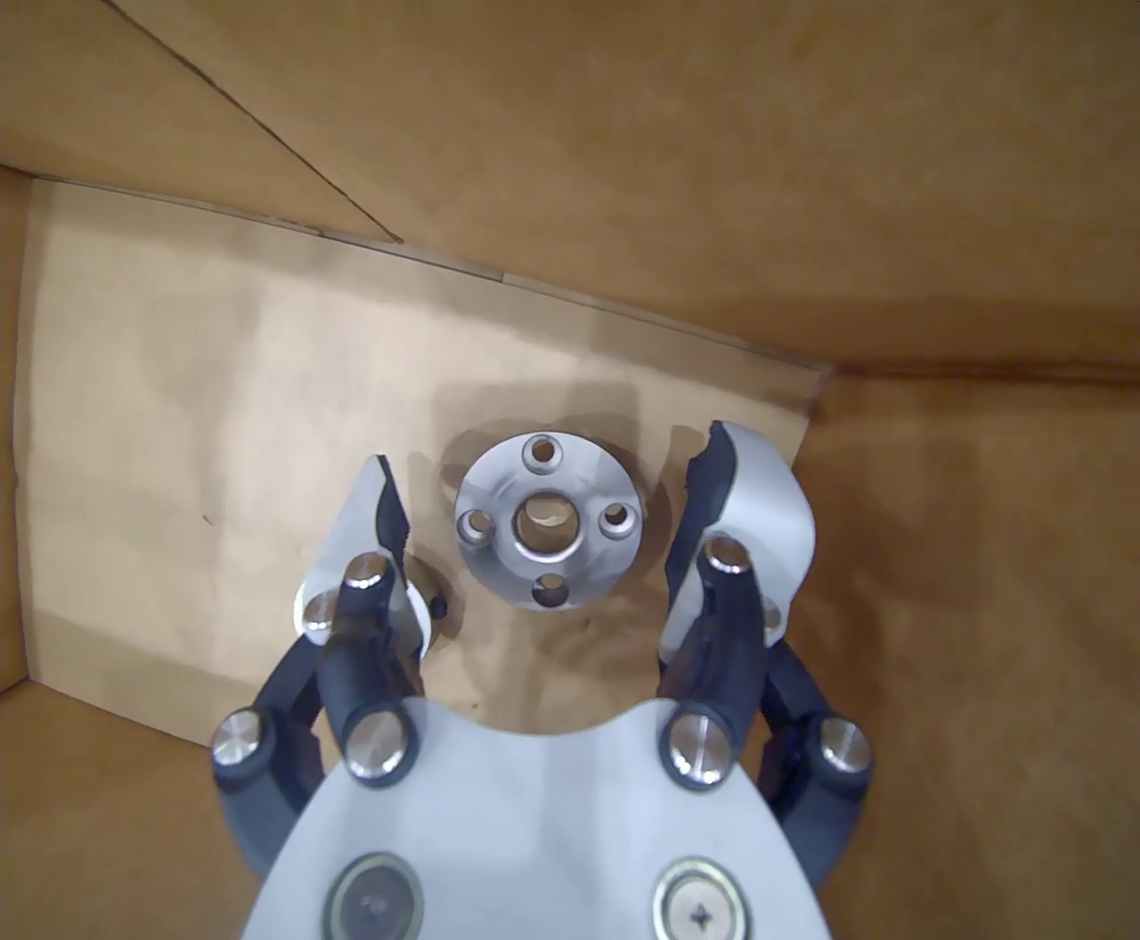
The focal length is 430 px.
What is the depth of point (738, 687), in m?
0.061
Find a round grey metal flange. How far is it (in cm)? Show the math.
Location: (548, 514)
Edges: (456, 521), (642, 521)
Size in pixels = 642 - 456 = 186 px
Real size ≈ 5.4 cm
Distance from the camera = focal length × real size / size in pixels = 430 × 5.4 / 186 = 12.5 cm
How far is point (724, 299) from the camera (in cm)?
9.6
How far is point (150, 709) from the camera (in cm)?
17.2
